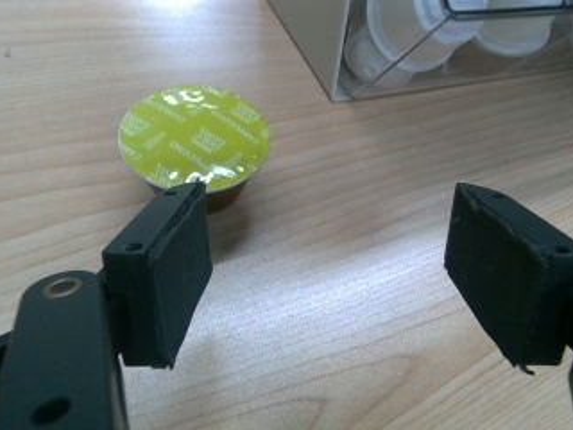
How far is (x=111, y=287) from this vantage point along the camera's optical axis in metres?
0.07

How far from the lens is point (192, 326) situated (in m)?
0.14

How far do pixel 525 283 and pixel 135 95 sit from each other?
0.621 feet

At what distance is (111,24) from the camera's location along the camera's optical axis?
0.23m

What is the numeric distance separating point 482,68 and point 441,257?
0.453 feet

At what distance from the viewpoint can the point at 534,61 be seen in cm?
24.2

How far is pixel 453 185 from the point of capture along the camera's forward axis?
0.20 m

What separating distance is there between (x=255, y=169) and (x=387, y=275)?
0.235 feet

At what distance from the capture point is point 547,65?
25.8 centimetres

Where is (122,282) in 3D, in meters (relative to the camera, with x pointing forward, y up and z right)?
(0.071, -0.012, -0.030)

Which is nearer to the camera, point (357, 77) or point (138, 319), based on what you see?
point (138, 319)

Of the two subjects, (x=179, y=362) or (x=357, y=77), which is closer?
(x=179, y=362)

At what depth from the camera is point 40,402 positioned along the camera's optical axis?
49 mm

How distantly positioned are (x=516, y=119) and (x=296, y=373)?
0.685ft

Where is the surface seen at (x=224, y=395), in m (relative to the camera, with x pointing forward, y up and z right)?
(0.128, -0.059, -0.020)

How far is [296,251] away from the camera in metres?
0.16

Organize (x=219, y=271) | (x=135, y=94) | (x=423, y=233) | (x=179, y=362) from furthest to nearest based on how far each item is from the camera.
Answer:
(x=135, y=94) > (x=423, y=233) > (x=219, y=271) > (x=179, y=362)
